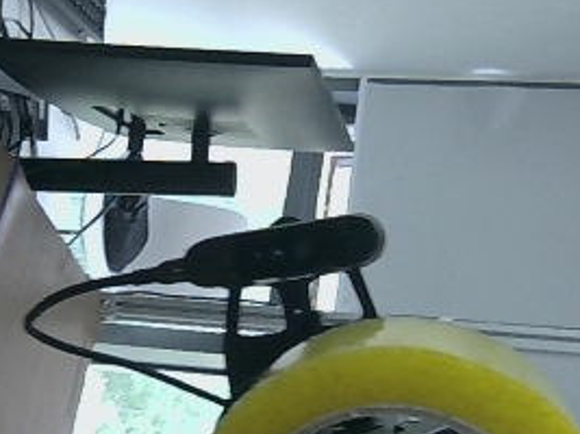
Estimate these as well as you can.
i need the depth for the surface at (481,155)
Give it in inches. 116.2
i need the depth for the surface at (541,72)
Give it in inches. 117.6
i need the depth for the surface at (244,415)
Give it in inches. 10.0
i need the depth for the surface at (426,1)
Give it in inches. 107.6
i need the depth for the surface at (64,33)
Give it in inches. 58.4
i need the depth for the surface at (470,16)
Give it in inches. 109.3
